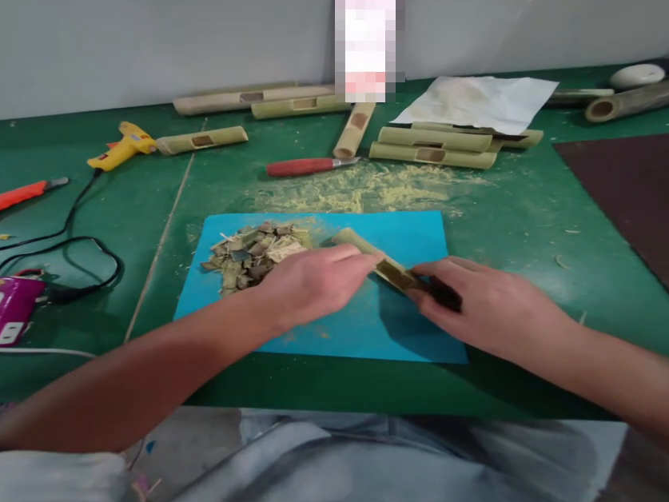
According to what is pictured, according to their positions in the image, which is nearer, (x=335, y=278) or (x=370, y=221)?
(x=335, y=278)

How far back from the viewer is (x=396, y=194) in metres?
0.337

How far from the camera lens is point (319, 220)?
326 mm

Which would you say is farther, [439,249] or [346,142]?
[346,142]

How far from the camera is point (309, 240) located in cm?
31.0

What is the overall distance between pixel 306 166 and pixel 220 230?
0.521 feet

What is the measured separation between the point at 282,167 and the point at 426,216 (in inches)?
8.00

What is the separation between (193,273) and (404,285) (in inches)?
9.48

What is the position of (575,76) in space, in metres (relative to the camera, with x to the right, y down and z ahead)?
(0.371, -0.356, 0.405)

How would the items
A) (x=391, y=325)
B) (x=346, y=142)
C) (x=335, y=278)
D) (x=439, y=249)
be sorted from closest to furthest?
(x=335, y=278), (x=391, y=325), (x=439, y=249), (x=346, y=142)

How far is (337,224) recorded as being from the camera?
321 millimetres

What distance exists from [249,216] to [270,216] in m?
0.029

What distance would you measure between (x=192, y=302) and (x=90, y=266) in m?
0.168

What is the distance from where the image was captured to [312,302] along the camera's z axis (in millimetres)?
213

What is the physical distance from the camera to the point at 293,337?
0.266m

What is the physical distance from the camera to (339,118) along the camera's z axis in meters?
0.413

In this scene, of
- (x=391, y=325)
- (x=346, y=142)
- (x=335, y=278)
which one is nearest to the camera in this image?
(x=335, y=278)

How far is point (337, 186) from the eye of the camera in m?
0.348

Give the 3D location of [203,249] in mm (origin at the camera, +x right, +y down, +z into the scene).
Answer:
(-166, -4, 319)

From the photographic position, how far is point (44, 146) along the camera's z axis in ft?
1.422

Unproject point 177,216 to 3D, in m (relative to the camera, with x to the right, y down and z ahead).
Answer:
(-0.217, -0.064, 0.345)

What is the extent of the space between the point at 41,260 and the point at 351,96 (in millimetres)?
565
